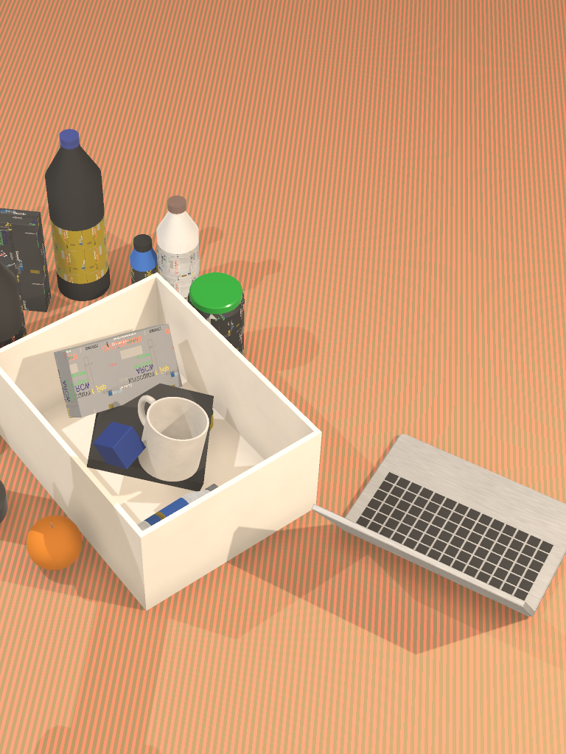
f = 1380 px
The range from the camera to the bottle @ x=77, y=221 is 2.2 m.
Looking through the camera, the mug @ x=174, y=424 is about 2.0 m away.
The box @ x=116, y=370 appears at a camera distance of 2.0 m.
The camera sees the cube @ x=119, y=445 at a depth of 1.9 m.
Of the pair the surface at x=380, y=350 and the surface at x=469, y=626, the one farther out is the surface at x=380, y=350.
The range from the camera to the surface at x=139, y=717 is 1.8 m.
